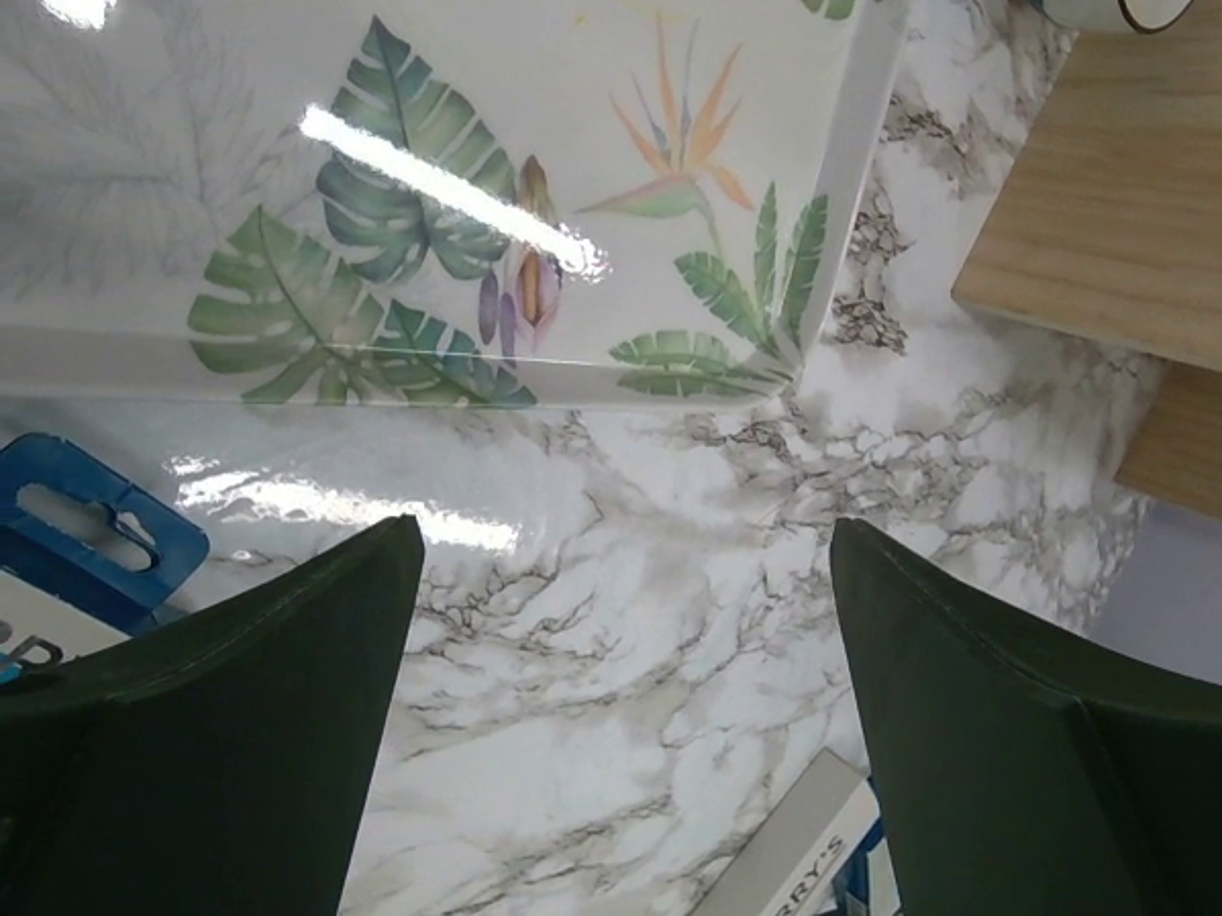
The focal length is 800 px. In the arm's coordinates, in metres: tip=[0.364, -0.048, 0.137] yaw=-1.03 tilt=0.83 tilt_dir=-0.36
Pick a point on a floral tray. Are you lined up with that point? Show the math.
Floral tray: pixel (315, 170)
Going straight down, the gripper lands at: (400, 397)
Gap right in the image ≈ -0.010 m
Gap up in the image ≈ 0.060 m
Image right, in the arm's axes = (cos(yaw), sin(yaw)) = (cos(-1.03), sin(-1.03)) = (0.515, -0.857)
Image up, in the arm's axes = (-sin(yaw), cos(yaw)) = (0.857, 0.515)
Move = gap right * image right + gap up * image up = -0.010 * (0.515, -0.857) + 0.060 * (0.857, 0.515) = (0.046, 0.039) m
Goal = tip + move = (0.364, -0.048) + (0.046, 0.039) = (0.410, -0.009) m
Distance to move = sqrt(0.046^2 + 0.039^2) = 0.060 m
Lined up (within 0.02 m)? 0.060 >= 0.02, so no
